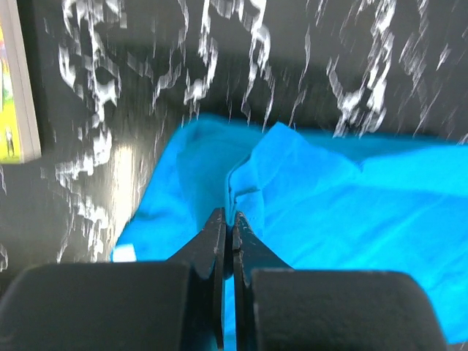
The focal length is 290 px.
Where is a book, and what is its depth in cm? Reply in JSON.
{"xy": [20, 145], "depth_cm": 23.2}
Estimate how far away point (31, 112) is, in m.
0.25
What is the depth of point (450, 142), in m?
0.34
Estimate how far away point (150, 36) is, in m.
0.26
